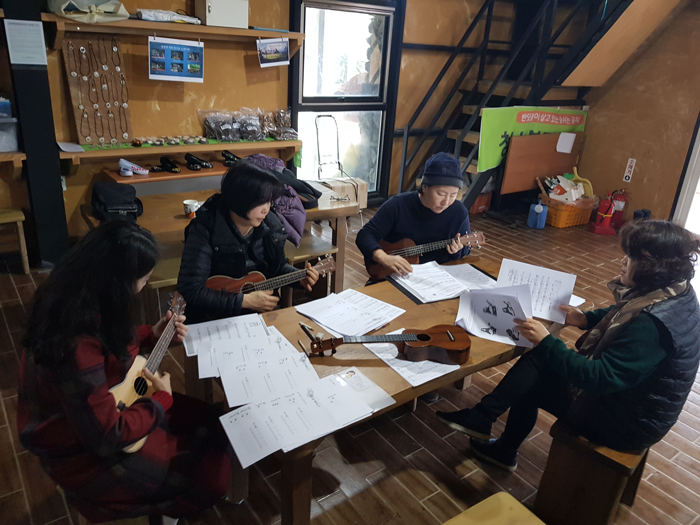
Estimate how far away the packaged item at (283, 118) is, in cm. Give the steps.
Edge pixels: (288, 107), (288, 127)
True span ~ 18.6 cm
Apparent span = 127 - 107 = 20 px
Focal length ~ 530 px
Distance from the camera = focal length * true span / apparent span = 530 * 18.6 / 20 = 492.9 cm
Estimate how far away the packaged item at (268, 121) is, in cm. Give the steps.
Edge pixels: (263, 110), (268, 134)
True span ~ 23.1 cm
Apparent span = sqrt((268 - 263)**2 + (134 - 110)**2) = 25 px
Distance from the camera = focal length * true span / apparent span = 530 * 23.1 / 25 = 489.7 cm
